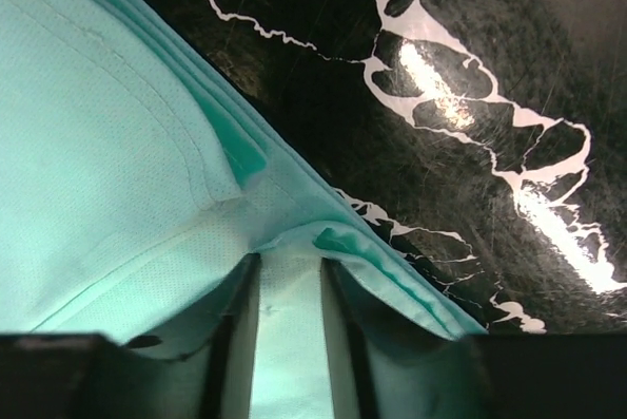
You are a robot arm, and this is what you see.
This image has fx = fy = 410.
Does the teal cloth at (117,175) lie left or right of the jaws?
left
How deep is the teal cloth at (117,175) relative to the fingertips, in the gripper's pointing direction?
14mm
